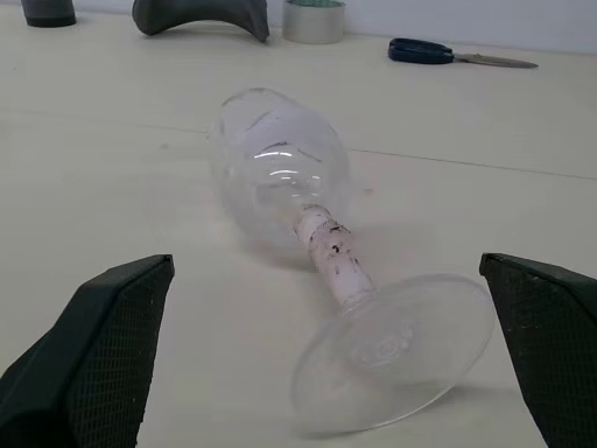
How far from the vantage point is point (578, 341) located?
7.2 cm

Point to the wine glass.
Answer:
(315,238)

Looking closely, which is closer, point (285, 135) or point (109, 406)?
point (109, 406)

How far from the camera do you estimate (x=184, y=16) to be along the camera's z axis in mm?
575

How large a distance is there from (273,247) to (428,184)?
0.128m

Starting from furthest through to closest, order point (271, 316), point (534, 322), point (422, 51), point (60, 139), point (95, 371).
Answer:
point (422, 51) → point (60, 139) → point (271, 316) → point (534, 322) → point (95, 371)

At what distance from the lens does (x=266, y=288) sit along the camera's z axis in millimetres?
211

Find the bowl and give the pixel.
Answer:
(276,161)

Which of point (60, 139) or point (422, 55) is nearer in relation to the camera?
point (60, 139)

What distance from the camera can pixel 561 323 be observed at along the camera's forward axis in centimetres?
7.6

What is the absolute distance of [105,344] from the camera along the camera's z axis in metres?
0.065

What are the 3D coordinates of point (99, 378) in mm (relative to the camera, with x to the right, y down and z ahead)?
(-28, 22, 63)

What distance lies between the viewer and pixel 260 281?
0.705 ft

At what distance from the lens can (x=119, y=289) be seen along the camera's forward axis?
7.3cm

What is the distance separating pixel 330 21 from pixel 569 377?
0.596 meters

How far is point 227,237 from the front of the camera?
242mm

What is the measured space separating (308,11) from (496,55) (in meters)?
0.261

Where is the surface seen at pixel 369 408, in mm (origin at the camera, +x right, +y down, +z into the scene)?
(25, 65, 161)

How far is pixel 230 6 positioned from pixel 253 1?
32 mm
